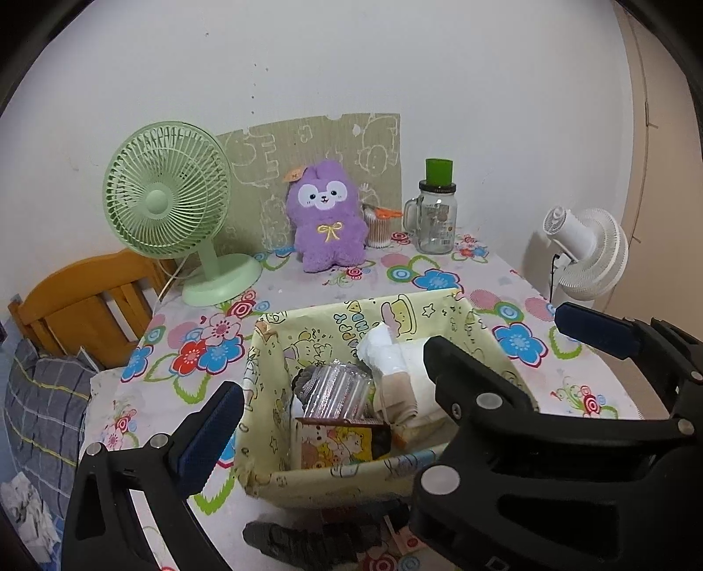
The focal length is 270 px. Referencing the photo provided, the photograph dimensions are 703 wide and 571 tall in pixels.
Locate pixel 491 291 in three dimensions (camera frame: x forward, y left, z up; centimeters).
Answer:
(40.5, -22.6, 2.5)

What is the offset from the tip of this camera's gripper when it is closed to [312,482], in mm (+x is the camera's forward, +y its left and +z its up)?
(-10, 22, -58)

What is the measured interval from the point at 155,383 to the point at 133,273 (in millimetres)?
380

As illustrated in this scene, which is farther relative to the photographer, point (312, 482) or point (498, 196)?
point (498, 196)

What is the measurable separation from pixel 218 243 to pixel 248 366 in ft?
1.544

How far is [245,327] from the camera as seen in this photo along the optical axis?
379 mm

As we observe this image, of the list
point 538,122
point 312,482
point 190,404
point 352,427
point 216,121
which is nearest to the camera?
point 312,482

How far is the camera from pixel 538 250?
2.438ft

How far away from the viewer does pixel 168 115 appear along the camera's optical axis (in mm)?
349

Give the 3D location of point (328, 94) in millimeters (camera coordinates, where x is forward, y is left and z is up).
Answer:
(414, 51, 423)

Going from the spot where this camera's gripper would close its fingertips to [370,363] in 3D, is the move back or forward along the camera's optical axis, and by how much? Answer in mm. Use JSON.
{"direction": "forward", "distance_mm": 94}

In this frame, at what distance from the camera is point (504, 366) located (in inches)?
6.85

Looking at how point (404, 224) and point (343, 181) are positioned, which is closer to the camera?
point (343, 181)

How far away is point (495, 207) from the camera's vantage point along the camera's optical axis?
62.9 cm

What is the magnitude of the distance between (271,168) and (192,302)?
0.310 meters

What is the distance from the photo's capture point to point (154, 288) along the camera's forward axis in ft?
1.729

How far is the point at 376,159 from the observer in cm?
51.7

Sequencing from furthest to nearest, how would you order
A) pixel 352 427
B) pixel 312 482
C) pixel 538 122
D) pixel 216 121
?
pixel 538 122 > pixel 216 121 > pixel 352 427 > pixel 312 482

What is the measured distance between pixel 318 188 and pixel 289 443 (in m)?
0.423

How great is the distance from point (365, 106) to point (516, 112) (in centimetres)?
40.9

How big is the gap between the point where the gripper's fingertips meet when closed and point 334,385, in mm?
91

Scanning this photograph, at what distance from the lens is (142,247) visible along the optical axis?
1.024ft

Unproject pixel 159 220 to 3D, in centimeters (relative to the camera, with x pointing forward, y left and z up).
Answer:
(28.9, 26.9, 11.9)

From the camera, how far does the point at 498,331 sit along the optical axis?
0.332 meters

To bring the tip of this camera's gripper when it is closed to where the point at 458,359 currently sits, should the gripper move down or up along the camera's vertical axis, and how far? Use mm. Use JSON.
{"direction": "up", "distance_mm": 18}

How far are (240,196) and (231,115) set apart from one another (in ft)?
0.596

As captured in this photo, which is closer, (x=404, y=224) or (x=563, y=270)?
(x=404, y=224)
